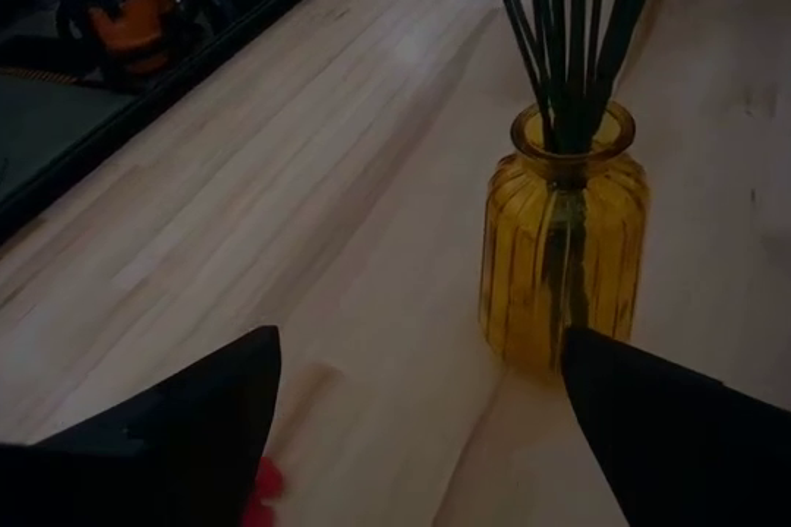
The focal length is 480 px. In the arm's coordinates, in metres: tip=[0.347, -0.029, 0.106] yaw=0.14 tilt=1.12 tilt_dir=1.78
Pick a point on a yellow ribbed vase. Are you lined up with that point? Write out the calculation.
Yellow ribbed vase: pixel (563, 251)
Going straight down, the gripper lands at: (447, 505)
Gap right in the picture ≈ 0.050 m
Gap up in the picture ≈ 0.058 m
Picture right, in the arm's axes = (cos(yaw), sin(yaw)) = (cos(0.14), sin(0.14)) = (0.990, 0.140)
Picture up, in the arm's axes = (-sin(yaw), cos(yaw)) = (-0.140, 0.990)
Move = gap right * picture right + gap up * picture up = 0.050 * (0.990, 0.140) + 0.058 * (-0.140, 0.990) = (0.041, 0.064) m
Goal = tip + move = (0.347, -0.029) + (0.041, 0.064) = (0.388, 0.035) m
Distance to move = sqrt(0.041^2 + 0.064^2) = 0.076 m
Lined up (within 0.02 m)? 0.076 >= 0.02, so no
